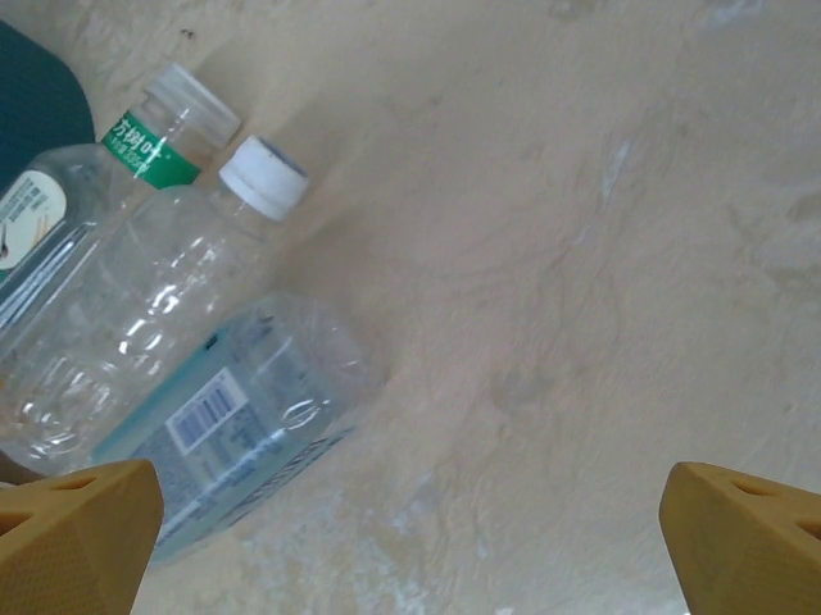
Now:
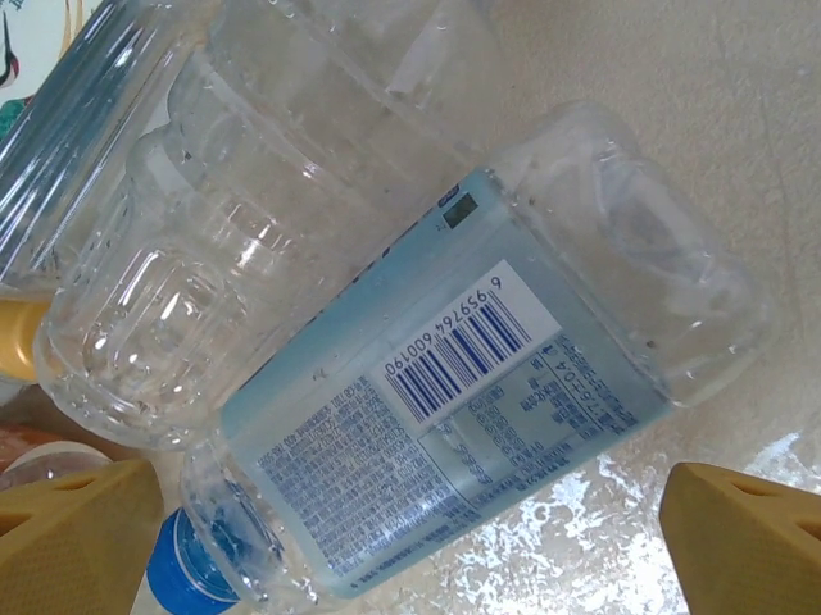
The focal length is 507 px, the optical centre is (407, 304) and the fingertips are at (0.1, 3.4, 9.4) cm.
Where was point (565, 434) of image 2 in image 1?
[248, 453]
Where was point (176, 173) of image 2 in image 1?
[82, 315]
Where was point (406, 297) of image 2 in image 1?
[185, 384]
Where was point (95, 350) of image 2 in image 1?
[25, 411]
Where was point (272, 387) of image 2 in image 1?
[120, 433]
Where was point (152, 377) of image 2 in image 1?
[58, 428]
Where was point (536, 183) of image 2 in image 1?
[240, 332]
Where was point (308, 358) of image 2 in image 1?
[140, 416]
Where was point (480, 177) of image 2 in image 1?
[222, 325]
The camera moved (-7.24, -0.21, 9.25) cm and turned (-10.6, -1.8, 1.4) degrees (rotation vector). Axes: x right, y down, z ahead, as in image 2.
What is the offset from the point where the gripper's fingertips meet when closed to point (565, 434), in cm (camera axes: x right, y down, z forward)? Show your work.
Same point in image 1: (248, 453)
Lens distortion: small
With the camera's turn undone = (248, 453) rotated by (10.6, 1.8, -1.4) degrees = (273, 358)
Disparity in x = 273 - 565 = -292 px
Pixels from centre = 273 - 407 = -134 px
Depth = (focal length × move right - pixels from centre × move ahead) / disparity = (507 × (-7.24) - (-134) × 9.25) / (-292) = (-3670.68 - (-1239.5)) / (-292) = -2431.18 / (-292) = 8.3 cm
Right of the camera = (x - centre x) × depth / focal length = (565 - 407) × 8.3 / 507 = 2.6 cm
Down from the camera = (y - centre y) × depth / focal length = (434 - 304) × 8.3 / 507 = 2.1 cm
From the fingertips = (right, down, depth) - fingertips = (2.6, 2.1, 8.3) - (0.1, 3.4, 9.4) = (2.5, -1.3, -1.1) cm
Between the fingers? maybe
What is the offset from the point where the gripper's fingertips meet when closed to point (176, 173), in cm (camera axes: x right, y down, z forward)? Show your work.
Same point in image 1: (82, 315)
Lens distortion: small
With the camera's turn undone = (82, 315) rotated by (10.6, 1.8, -1.4) degrees = (100, 229)
Disparity in x = 100 - 176 = -76 px
Pixels from centre = 100 - 407 = -307 px
Depth = (focal length × move right - pixels from centre × move ahead) / disparity = (507 × (-7.24) - (-307) × 9.25) / (-76) = (-3670.68 - (-2839.75)) / (-76) = -830.93 / (-76) = 10.9 cm
Right of the camera = (x - centre x) × depth / focal length = (176 - 407) × 10.9 / 507 = -5.0 cm
Down from the camera = (y - centre y) × depth / focal length = (173 - 304) × 10.9 / 507 = -2.8 cm
From the fingertips = (right, down, depth) - fingertips = (-5.0, -2.8, 10.9) - (0.1, 3.4, 9.4) = (-5.1, -6.2, 1.5) cm
Between the fingers? no
